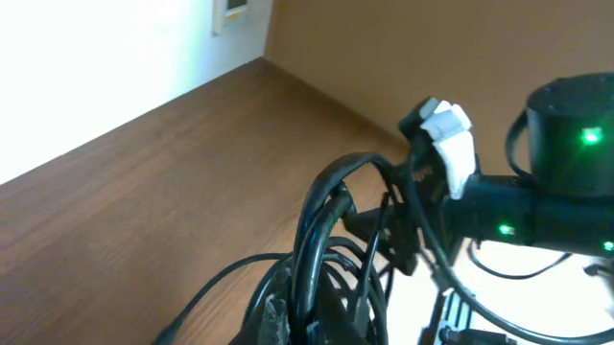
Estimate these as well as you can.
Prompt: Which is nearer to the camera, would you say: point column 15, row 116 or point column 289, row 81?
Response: Point column 15, row 116 is in front.

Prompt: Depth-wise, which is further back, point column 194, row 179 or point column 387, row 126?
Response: That would be point column 387, row 126.

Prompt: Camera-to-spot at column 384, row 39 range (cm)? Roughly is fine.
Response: It's roughly 80 cm from the lens.

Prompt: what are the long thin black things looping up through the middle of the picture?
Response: they look like black cables.

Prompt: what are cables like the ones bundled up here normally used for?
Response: they're normally used to carry power or data between devices.

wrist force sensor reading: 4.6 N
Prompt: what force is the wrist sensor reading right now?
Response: 4.6 N

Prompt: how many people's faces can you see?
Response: there are zero faces in view.

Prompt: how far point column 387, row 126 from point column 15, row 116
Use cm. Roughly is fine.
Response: They're about 82 cm apart.

